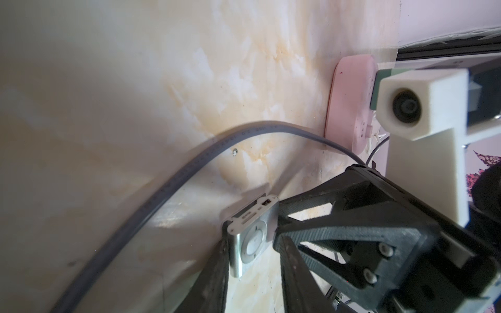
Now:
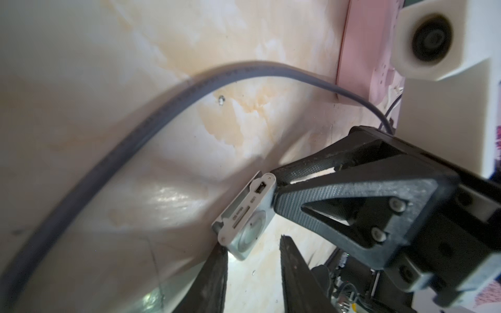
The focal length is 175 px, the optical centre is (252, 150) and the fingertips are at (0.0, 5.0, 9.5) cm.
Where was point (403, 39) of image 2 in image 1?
[384, 103]
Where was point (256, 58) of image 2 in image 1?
[263, 119]
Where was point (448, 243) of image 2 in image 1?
[430, 287]
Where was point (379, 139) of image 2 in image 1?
[367, 181]
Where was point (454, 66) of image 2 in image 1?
[425, 131]
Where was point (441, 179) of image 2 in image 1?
[423, 229]
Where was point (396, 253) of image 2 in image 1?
[386, 295]
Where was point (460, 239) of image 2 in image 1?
[440, 284]
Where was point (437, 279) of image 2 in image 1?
out of view
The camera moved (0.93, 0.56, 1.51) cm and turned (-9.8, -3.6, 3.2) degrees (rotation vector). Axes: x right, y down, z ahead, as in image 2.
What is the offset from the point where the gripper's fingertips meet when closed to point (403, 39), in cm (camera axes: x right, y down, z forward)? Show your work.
Match in image 1: (384, 103)
Lens distortion: small, but non-square pixels can throw off triangulation
Estimated depth ≈ 9.4 cm
Right of the camera ≈ 8.1 cm
Down from the camera ≈ -5.5 cm
From the fingertips = (right, down, depth) - fingertips = (8.1, -5.5, 9.4) - (0.0, 5.0, 9.5) = (8.1, -10.5, -0.1) cm
Between the fingers? no
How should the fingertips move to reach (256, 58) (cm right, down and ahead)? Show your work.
Match in image 1: (263, 119)
Lens distortion: small, but non-square pixels can throw off triangulation
Estimated depth ≈ 8.2 cm
Right of the camera ≈ 0.2 cm
Down from the camera ≈ -4.0 cm
From the fingertips = (right, down, depth) - fingertips = (0.2, -4.0, 8.2) - (0.0, 5.0, 9.5) = (0.2, -9.0, -1.3) cm
Between the fingers? no
